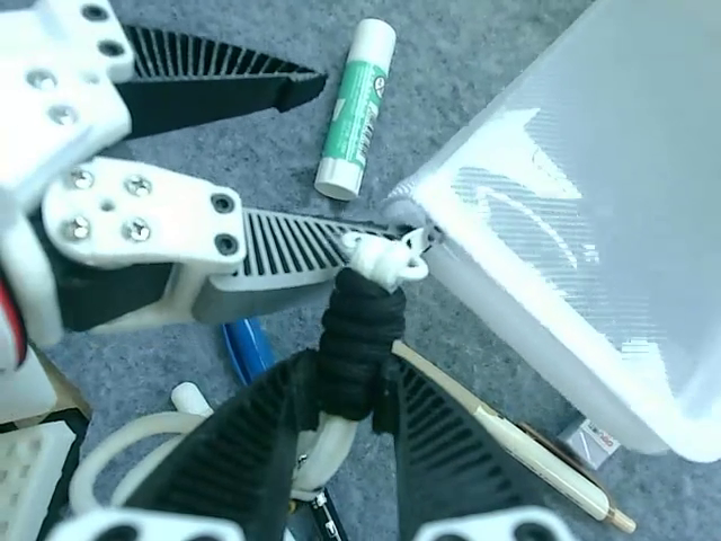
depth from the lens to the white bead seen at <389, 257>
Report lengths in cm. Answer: The white bead seen at <389, 257> sits about 12 centimeters away.
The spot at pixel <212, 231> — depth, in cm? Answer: Around 11 centimeters.
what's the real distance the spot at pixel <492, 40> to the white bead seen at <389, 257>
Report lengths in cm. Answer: I'd say 18 centimeters.
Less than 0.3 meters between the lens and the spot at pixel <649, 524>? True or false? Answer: true
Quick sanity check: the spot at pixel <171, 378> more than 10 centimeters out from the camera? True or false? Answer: true
